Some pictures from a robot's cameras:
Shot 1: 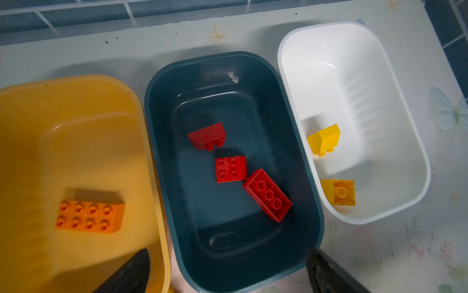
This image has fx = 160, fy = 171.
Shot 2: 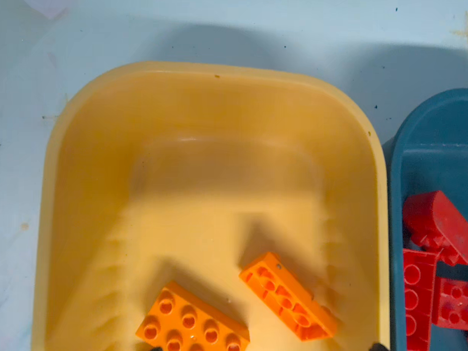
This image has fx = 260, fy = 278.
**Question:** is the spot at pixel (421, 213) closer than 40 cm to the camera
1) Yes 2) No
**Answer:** 1)

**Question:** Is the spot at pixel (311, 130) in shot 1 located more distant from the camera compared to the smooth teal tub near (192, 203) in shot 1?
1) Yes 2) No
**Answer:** 1)

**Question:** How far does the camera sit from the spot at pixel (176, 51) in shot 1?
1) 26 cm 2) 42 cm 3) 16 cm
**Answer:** 1)

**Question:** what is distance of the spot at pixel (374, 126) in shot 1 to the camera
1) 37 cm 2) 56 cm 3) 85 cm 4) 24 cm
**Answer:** 4)

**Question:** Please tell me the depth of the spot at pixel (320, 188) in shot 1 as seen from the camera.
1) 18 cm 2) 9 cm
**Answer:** 1)

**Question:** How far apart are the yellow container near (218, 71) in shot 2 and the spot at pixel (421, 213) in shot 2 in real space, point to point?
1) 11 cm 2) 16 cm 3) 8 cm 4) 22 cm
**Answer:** 2)

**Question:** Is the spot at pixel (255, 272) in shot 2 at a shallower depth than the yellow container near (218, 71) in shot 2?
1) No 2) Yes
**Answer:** 1)

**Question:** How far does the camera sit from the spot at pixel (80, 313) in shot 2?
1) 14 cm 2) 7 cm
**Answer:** 1)

